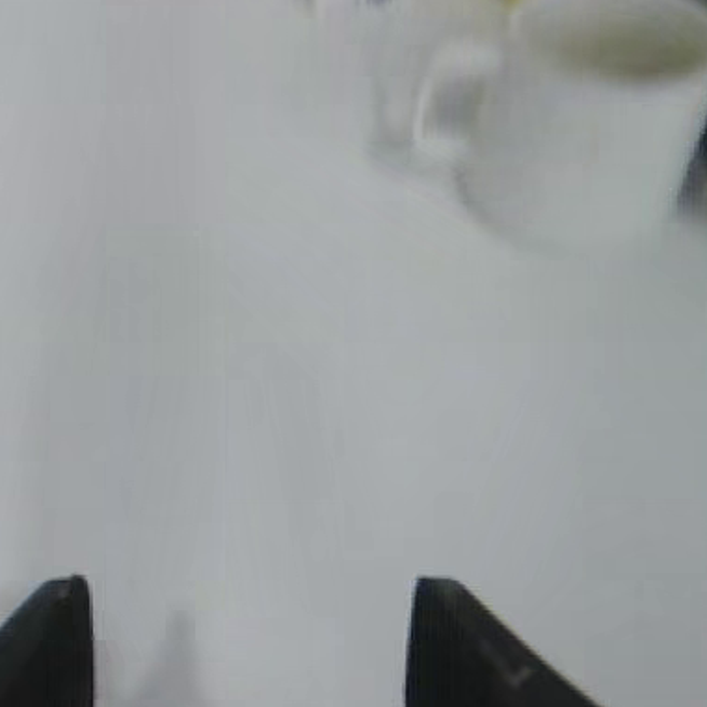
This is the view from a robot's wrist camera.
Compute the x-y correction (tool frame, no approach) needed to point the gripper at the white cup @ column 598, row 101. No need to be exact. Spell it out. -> Right: thirteen centimetres and up: five centimetres.
